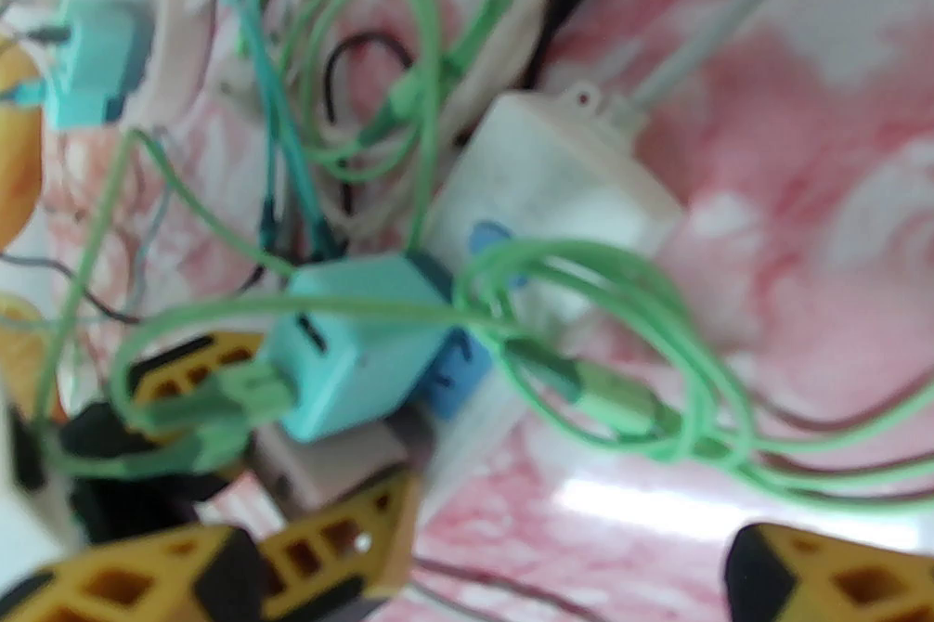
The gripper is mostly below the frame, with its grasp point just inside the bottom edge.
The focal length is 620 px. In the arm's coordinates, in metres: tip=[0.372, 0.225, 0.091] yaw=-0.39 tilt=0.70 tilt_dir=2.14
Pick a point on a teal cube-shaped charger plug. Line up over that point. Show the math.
Teal cube-shaped charger plug: pixel (351, 370)
Spot straight below the gripper: (660, 442)
Error right in the picture ≈ -0.050 m
Error up in the picture ≈ 0.024 m
Picture right, in the arm's axes = (cos(yaw), sin(yaw)) = (cos(-0.39), sin(-0.39)) = (0.925, -0.380)
Picture up, in the arm's axes = (-sin(yaw), cos(yaw)) = (0.380, 0.925)
Move = error right * picture right + error up * picture up = -0.050 * (0.925, -0.380) + 0.024 * (0.380, 0.925) = (-0.037, 0.041) m
New position = tip + move = (0.372, 0.225) + (-0.037, 0.041) = (0.335, 0.266) m
Length of the move = sqrt((-0.037)^2 + 0.041^2) = 0.055 m
Lined up before moving (within 0.02 m)? 0.055 >= 0.02, so no
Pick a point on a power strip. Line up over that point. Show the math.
Power strip: pixel (545, 166)
Spot straight below the gripper: (660, 442)
Error right in the picture ≈ -0.026 m
Error up in the picture ≈ 0.067 m
Picture right, in the arm's axes = (cos(yaw), sin(yaw)) = (cos(-0.39), sin(-0.39)) = (0.925, -0.380)
Picture up, in the arm's axes = (-sin(yaw), cos(yaw)) = (0.380, 0.925)
Move = error right * picture right + error up * picture up = -0.026 * (0.925, -0.380) + 0.067 * (0.380, 0.925) = (0.001, 0.072) m
New position = tip + move = (0.372, 0.225) + (0.001, 0.072) = (0.373, 0.297) m
Length of the move = sqrt(0.001^2 + 0.072^2) = 0.072 m
Lined up before moving (within 0.02 m)? 0.072 >= 0.02, so no
